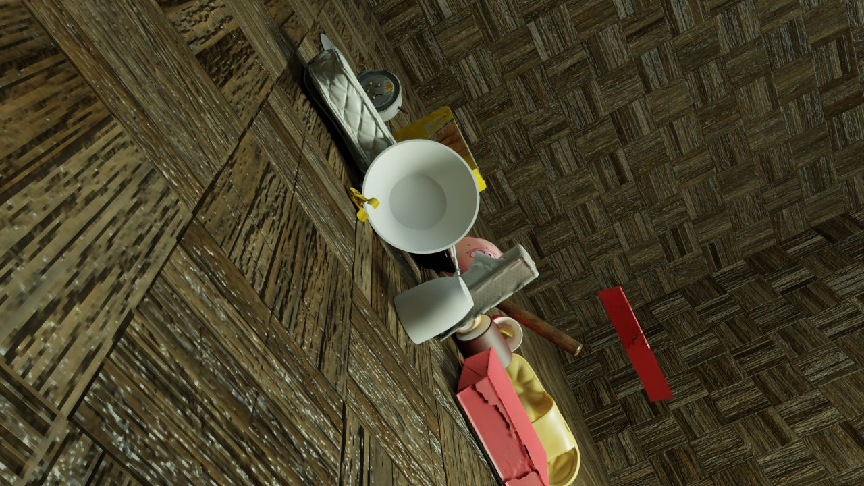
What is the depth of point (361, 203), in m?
0.838
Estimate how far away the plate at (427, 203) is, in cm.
92.9
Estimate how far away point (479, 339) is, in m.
1.062
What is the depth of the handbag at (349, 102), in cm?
96.6
